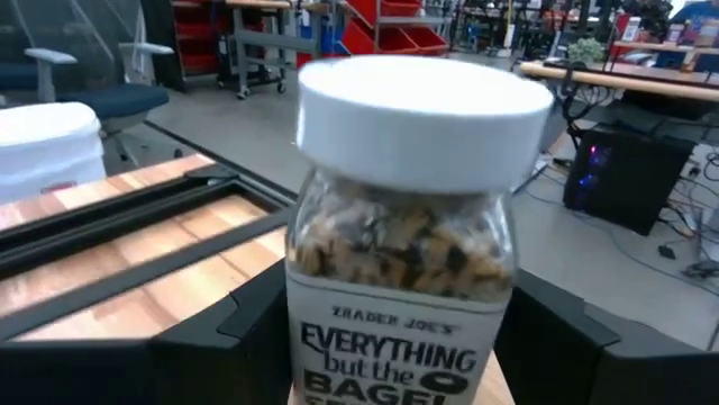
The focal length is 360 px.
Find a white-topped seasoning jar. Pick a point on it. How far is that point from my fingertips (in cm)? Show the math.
Where the fingertips would meet: pixel (396, 266), depth ≈ 10.9 cm
White-topped seasoning jar: pixel (406, 214), depth ≈ 6.2 cm
Forward = object depth - fingertip depth = 6.2 - 10.9 = -4.7 cm
Right of the fingertips ≈ -0.3 cm
Down from the fingertips ≈ -1.7 cm
Distance = √(forward² + right² + down²) = √((-4.7)² + (-0.3)² + (-1.7)²) = 5.0 cm
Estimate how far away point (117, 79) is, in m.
2.34
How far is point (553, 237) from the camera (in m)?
1.88
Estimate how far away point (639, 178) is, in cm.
187.9
